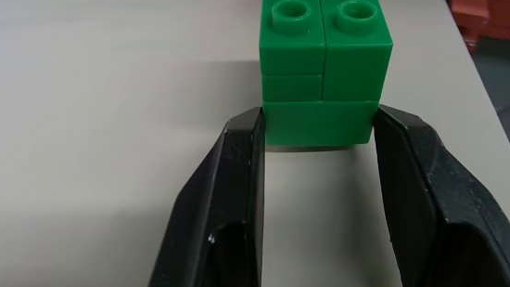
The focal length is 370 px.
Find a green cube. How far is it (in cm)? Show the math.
Position in the image: (359, 44)
Edges: (325, 35), (389, 33)
Apparent span = √((389 - 325)² + (35 - 33)²) = 64 px
Real span ≈ 1.6 cm
Depth = focal length · real span / apparent span = 370 · 1.6 / 64 = 9.2 cm
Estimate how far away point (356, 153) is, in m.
0.104
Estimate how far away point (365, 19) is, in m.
0.088
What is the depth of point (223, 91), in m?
0.120
